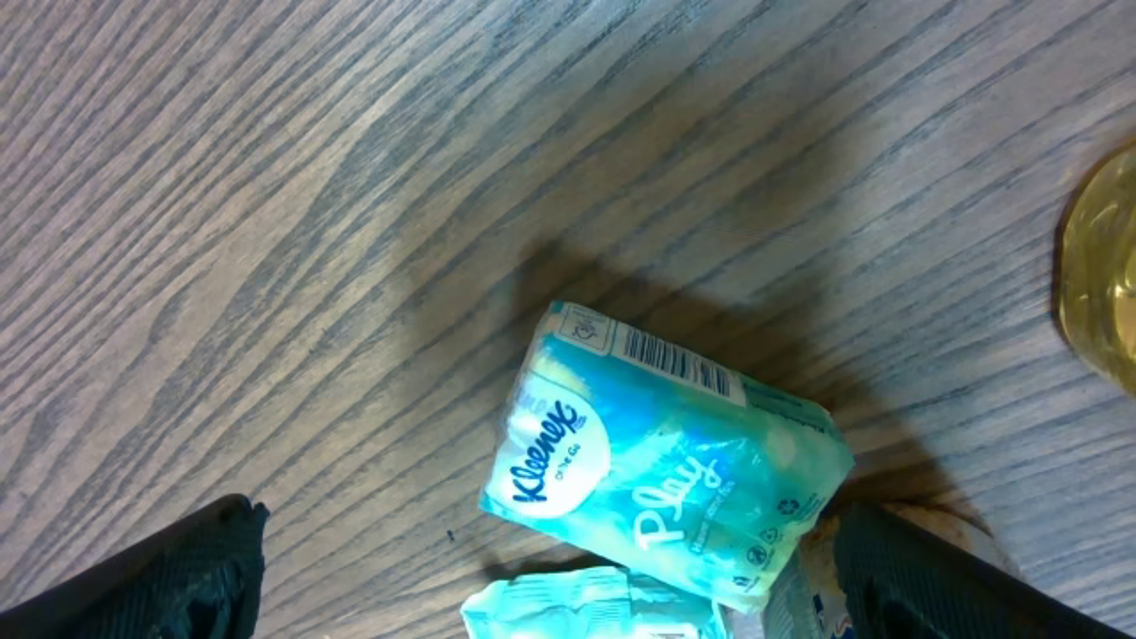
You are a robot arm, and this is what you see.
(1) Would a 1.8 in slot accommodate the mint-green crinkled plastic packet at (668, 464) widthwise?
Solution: no
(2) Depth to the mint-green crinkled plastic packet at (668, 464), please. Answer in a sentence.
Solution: Relative to the camera, the mint-green crinkled plastic packet at (668, 464) sits at a depth of 5.0 in.
